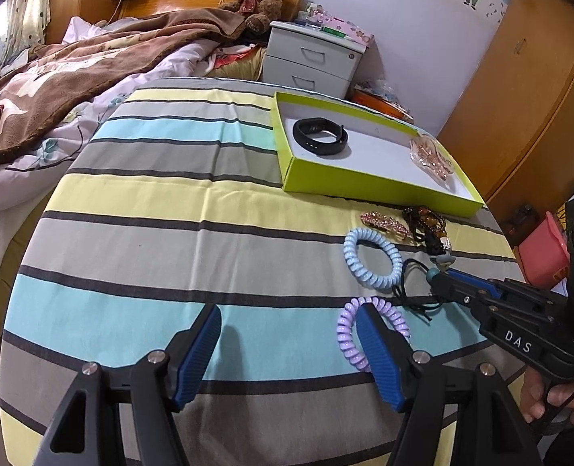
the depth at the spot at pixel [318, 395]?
0.116 m
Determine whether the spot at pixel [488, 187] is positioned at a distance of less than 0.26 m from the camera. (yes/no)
no
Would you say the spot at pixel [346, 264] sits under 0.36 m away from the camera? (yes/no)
yes
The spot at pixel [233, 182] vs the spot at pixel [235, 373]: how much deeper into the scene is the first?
0.084 m
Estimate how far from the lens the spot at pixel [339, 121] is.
0.308 m
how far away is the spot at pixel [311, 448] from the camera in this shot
0.094 m
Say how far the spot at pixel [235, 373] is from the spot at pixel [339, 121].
0.314 m
